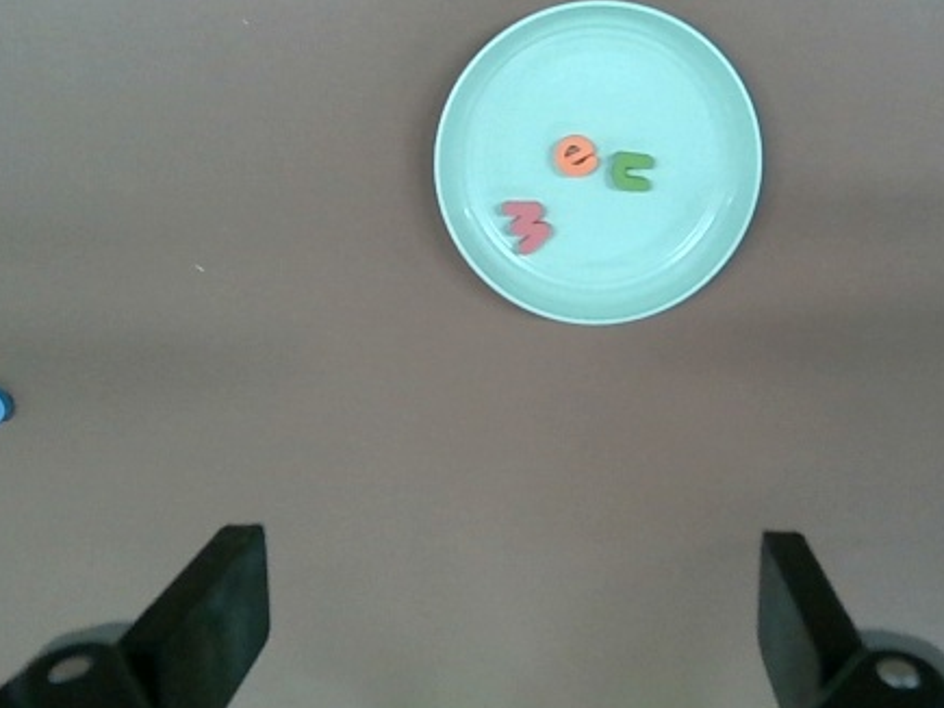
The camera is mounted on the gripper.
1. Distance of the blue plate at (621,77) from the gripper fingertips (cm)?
38.8 centimetres.
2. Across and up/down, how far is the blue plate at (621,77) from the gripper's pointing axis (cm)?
Right: 4.2 centimetres, up: 12.0 centimetres.
